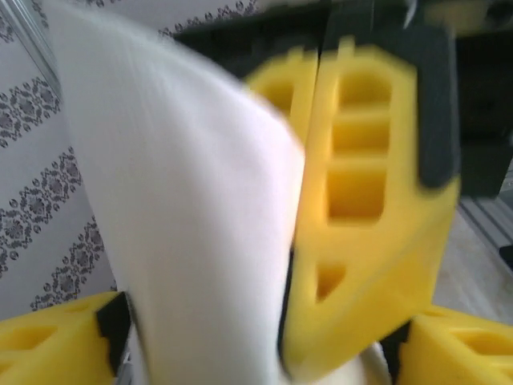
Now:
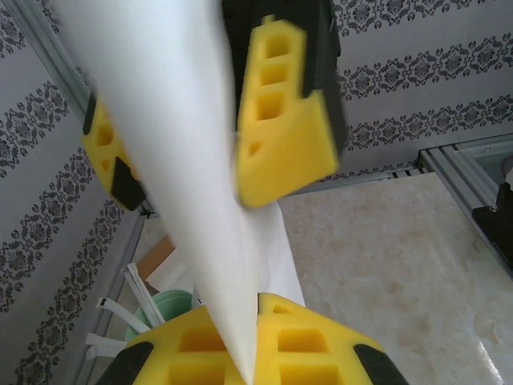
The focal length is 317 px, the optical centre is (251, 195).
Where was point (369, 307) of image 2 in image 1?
hidden
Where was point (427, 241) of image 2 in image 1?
[454, 283]
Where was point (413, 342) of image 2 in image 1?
out of view
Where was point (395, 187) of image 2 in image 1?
hidden
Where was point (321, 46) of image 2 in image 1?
moved
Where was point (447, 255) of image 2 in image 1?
[477, 297]
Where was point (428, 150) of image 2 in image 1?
hidden
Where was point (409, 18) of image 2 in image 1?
hidden
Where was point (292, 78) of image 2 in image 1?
moved
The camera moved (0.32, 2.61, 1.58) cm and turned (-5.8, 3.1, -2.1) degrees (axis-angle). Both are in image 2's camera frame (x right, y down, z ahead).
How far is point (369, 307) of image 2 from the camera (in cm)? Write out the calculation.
Same point in image 1: hidden, so can't triangulate
Estimated depth ≈ 50.9 cm
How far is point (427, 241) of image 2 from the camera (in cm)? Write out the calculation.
Same point in image 1: (454, 283)
Lens distortion: small
Corrected for the turn = (454, 283) rotated by (5.8, -3.1, 2.1) degrees = (424, 254)
Parallax in y = 254 - 241 = 13 px
Pixels from centre = 254 - 195 = 59 px
Depth = (focal length * move down - pixels from centre * move ahead) / parallax = (317 * 2.61 - 59 * 1.58) / 13 = (827.37 - 93.22) / 13 = 734.15 / 13 = 56.5 cm
